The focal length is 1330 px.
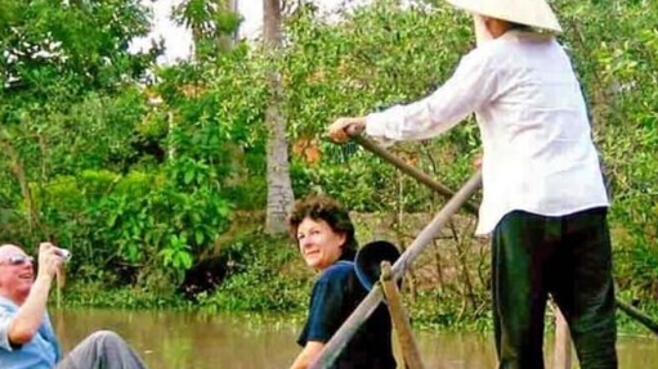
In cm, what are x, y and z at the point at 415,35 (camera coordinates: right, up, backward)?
(65, 113, -1017)

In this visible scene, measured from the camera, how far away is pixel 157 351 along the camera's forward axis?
1002cm

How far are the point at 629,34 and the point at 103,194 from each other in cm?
668

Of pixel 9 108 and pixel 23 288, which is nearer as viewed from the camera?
pixel 23 288

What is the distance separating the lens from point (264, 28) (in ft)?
43.3

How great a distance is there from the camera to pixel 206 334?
11.2m

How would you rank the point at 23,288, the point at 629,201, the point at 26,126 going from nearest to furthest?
1. the point at 23,288
2. the point at 629,201
3. the point at 26,126

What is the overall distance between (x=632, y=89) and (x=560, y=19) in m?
0.85

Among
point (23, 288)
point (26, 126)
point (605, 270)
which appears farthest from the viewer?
point (26, 126)

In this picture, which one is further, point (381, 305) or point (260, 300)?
point (260, 300)

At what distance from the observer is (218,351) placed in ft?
32.8

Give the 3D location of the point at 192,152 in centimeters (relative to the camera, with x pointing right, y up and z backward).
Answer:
(-149, 35, -1448)

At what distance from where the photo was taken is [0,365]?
19.5ft

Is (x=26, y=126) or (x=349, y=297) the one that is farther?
(x=26, y=126)

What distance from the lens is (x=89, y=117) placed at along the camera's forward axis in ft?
42.5

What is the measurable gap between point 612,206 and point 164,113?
19.2 ft

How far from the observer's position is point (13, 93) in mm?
13761

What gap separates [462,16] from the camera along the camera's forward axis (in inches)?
400

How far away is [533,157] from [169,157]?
9.85 metres

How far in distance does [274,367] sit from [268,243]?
16.6 feet

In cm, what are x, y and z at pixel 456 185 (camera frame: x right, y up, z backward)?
(102, -1, -1079)

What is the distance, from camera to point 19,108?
43.6ft

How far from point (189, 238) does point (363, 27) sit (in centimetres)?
460
